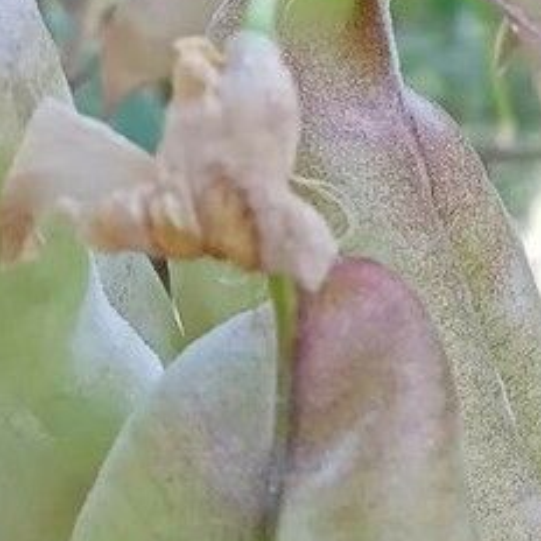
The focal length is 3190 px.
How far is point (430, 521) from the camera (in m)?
0.16
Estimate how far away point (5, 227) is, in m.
0.17
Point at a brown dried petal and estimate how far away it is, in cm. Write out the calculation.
Position in the image: (185, 176)
Endpoints: (5, 190), (294, 162)
Size in pixels = √((294 − 5)² + (190 − 162)²) = 290 px
Physical size ≈ 1.4 cm
Depth = focal length × physical size ÷ size in pixels = 3190 × 1.4 ÷ 290 = 15.4 cm
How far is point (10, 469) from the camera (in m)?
0.17
